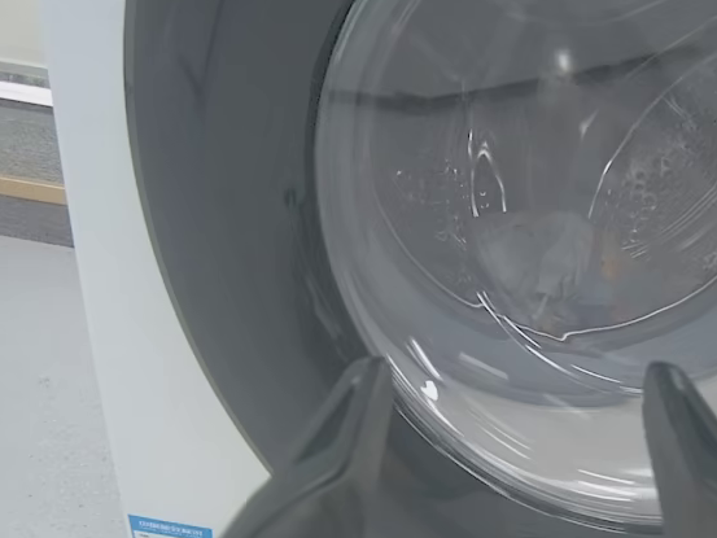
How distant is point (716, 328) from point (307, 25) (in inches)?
11.24

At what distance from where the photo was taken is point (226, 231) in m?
0.343

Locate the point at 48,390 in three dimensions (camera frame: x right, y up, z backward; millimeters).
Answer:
(-313, -129, -755)

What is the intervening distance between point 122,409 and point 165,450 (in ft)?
0.129

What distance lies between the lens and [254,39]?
30.8 cm

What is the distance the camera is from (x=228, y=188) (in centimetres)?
33.6

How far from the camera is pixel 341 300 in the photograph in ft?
1.203

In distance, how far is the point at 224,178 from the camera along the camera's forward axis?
0.334 metres

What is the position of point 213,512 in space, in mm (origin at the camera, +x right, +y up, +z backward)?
(-98, -170, -472)

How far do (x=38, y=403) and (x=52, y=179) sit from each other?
1.145ft

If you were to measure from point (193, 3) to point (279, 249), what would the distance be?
0.116 meters

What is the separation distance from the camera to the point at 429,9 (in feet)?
1.007

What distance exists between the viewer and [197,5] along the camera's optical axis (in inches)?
11.65

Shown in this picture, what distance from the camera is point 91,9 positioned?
1.066ft

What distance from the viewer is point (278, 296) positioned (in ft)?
1.168

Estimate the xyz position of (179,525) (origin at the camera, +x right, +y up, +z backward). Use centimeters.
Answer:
(-12.3, -18.1, -48.3)
